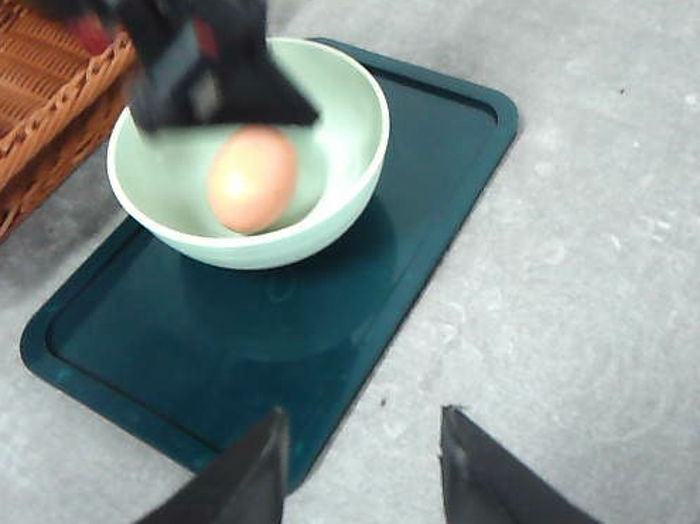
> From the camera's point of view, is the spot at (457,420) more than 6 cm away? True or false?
true
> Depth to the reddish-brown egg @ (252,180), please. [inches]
Estimated at 11.9 in.
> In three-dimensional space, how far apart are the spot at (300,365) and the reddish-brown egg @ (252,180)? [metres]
0.090 m or so.
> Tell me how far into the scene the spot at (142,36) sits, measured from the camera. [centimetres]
It's roughly 24.8 cm from the lens.
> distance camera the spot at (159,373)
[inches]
Close to 11.8 in.
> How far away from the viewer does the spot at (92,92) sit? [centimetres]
Roughly 33.7 cm from the viewpoint.
